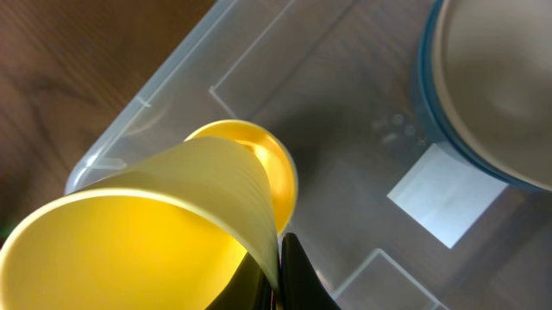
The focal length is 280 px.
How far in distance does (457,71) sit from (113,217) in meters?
0.256

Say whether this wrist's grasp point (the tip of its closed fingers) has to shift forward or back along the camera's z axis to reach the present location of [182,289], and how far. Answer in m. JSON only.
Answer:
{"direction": "forward", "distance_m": 0.034}

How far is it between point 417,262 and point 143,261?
231mm

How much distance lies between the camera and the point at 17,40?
0.290 m

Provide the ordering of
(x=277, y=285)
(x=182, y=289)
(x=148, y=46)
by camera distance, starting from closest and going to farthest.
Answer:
(x=277, y=285), (x=182, y=289), (x=148, y=46)

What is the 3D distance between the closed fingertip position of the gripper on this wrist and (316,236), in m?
0.174

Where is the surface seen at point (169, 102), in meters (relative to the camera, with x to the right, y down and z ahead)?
(-0.102, -0.050, 0.274)

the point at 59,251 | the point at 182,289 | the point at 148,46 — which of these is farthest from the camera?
the point at 148,46

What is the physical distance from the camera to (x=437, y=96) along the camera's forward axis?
0.166m

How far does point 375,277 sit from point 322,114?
0.157 meters

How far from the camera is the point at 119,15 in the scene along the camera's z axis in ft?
0.922

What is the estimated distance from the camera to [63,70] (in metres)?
0.285

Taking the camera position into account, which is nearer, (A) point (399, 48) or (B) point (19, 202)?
(A) point (399, 48)

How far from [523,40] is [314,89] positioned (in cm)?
16.5

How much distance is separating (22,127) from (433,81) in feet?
1.235

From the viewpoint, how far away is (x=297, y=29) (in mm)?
264

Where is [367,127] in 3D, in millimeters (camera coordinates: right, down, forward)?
(86, -25, 256)

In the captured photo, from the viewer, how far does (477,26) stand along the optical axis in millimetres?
217

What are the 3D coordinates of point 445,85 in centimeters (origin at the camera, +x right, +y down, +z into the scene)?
(10.0, -4.0, 16.2)

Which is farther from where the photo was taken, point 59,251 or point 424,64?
point 424,64

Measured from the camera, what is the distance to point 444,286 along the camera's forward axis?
0.248 m

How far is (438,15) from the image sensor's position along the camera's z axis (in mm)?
162

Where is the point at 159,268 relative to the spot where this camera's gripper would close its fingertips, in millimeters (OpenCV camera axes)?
(-53, 18, 35)

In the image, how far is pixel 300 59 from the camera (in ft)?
0.864

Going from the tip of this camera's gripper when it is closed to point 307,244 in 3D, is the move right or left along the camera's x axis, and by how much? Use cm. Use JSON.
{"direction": "right", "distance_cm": 3.2}

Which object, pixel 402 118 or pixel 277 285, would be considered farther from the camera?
pixel 402 118

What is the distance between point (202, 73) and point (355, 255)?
0.225 m
